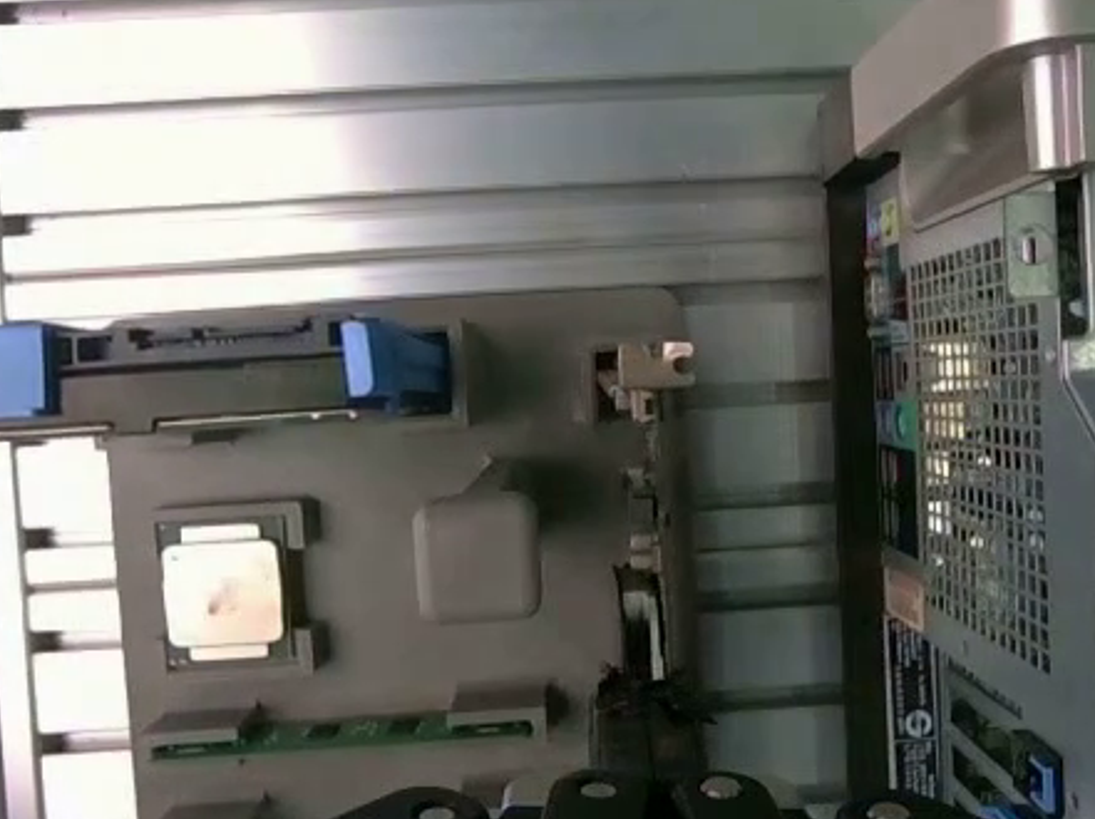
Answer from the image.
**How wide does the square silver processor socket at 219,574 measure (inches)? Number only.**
1.7

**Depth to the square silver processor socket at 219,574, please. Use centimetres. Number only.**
35.2

